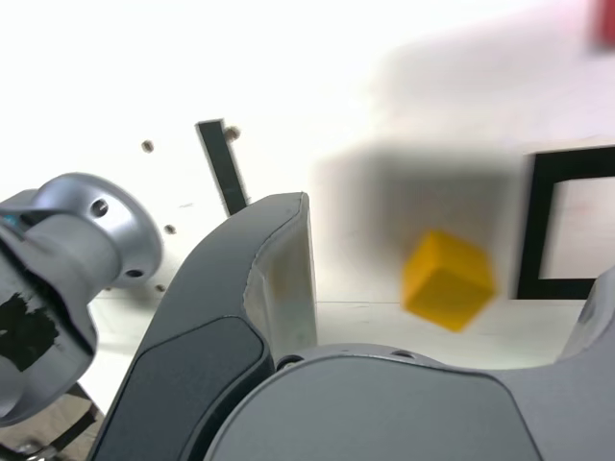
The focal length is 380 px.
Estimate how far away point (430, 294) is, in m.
0.216
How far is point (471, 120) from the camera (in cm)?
19.9
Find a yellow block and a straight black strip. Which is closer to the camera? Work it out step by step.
Yellow block: pixel (449, 283), depth ≈ 21.0 cm
Straight black strip: pixel (209, 130), depth ≈ 23.6 cm
Depths: 21.0 < 23.6
Answer: yellow block
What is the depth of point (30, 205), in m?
0.275
